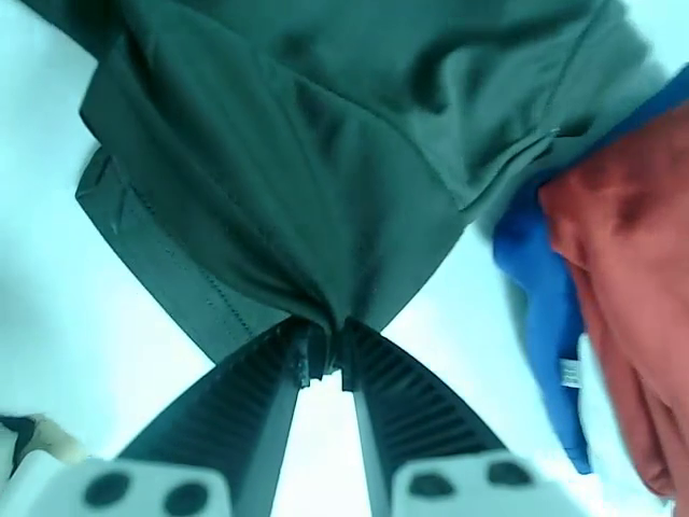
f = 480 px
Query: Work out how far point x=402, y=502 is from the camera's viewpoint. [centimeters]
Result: ~7.2 centimeters
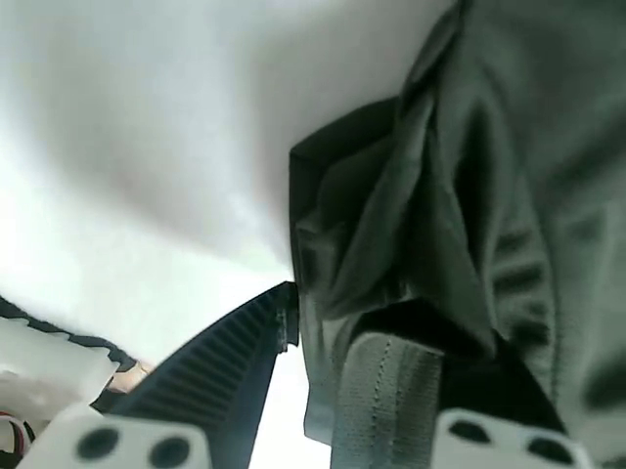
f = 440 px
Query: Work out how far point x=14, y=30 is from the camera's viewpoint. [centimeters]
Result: ~8.6 centimeters
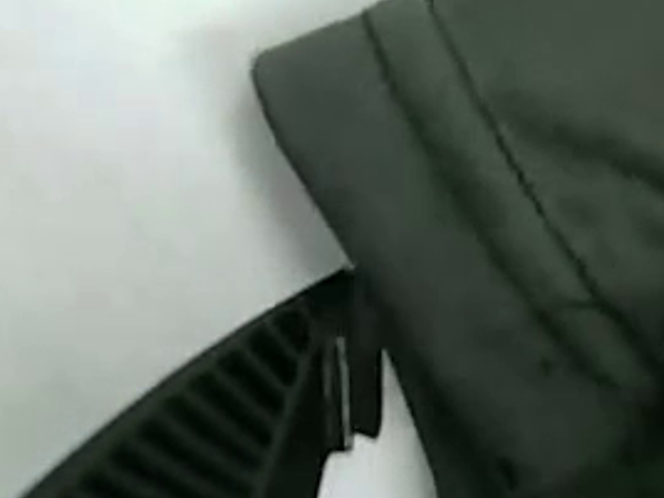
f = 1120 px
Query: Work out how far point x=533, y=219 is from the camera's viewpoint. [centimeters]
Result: ~12.4 centimeters
